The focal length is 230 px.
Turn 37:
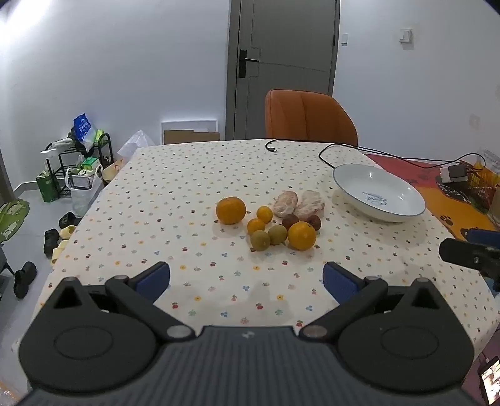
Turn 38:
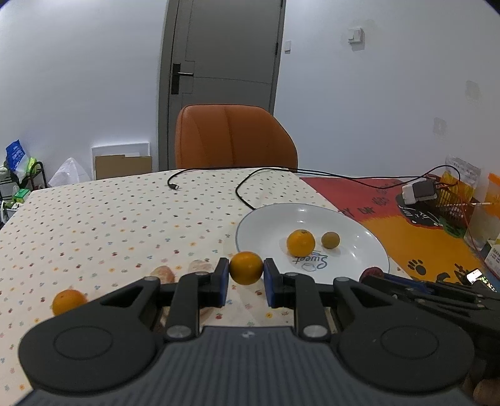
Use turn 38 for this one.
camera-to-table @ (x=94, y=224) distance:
0.33 m.
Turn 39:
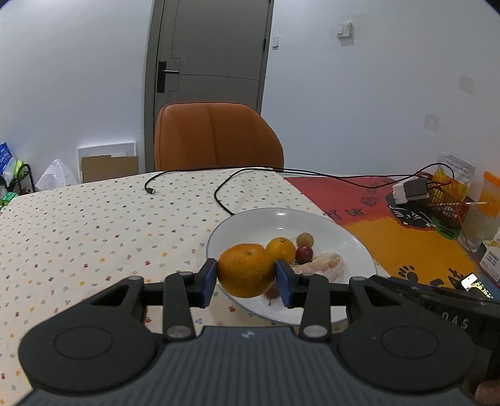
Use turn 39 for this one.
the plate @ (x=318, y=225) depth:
0.34 m.
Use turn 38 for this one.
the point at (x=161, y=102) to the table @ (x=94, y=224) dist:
1.42 m.
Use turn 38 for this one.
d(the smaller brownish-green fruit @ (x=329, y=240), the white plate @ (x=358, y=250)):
0.05 m.
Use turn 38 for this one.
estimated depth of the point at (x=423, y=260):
0.33 m.
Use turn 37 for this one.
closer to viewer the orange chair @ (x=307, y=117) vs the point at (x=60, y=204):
The orange chair @ (x=307, y=117).
